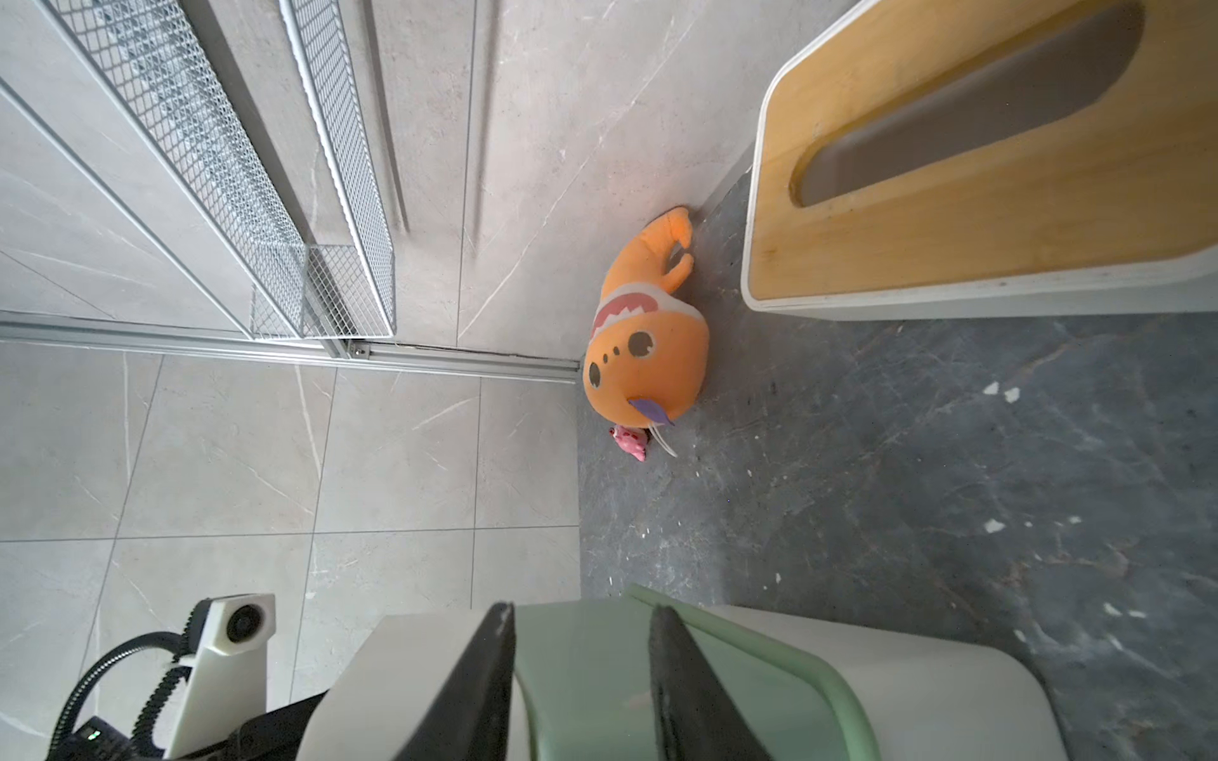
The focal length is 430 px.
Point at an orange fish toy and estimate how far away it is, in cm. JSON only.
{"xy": [644, 360], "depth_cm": 34.7}
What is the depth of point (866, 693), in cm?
14.1
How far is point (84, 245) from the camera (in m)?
0.482
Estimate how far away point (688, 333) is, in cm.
35.5
